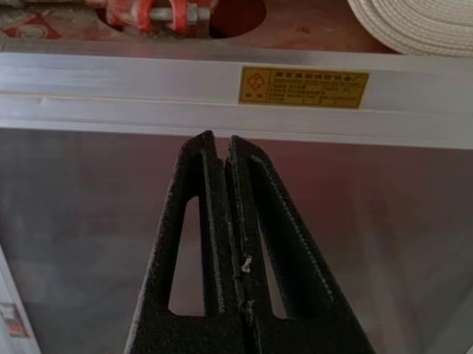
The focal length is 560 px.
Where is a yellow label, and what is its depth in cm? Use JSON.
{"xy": [273, 86], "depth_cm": 41.2}
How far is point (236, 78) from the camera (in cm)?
41.0
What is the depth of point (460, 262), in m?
0.559
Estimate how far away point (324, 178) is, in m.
0.483
